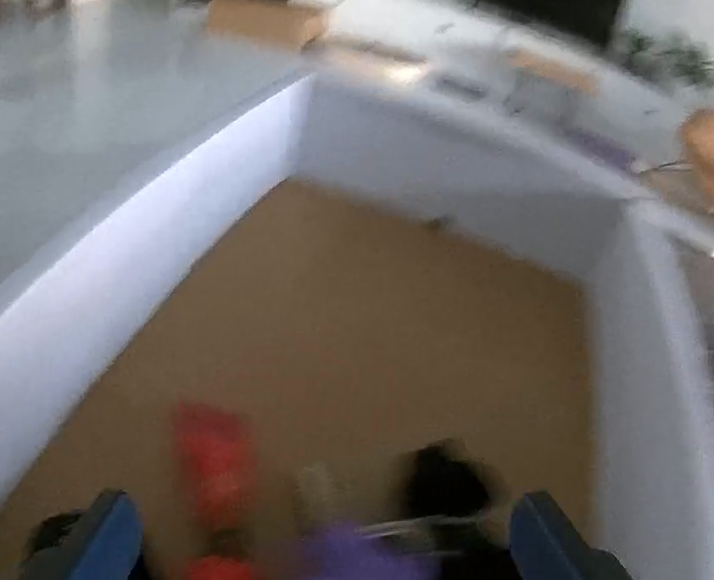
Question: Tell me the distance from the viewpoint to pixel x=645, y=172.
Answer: Its depth is about 2.2 m.

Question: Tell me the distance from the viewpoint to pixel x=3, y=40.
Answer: Its depth is about 2.5 m.

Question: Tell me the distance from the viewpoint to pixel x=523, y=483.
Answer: Its depth is about 0.3 m.

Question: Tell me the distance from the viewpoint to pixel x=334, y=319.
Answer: Its depth is about 0.3 m.

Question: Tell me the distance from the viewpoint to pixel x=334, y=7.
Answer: Its depth is about 2.8 m.

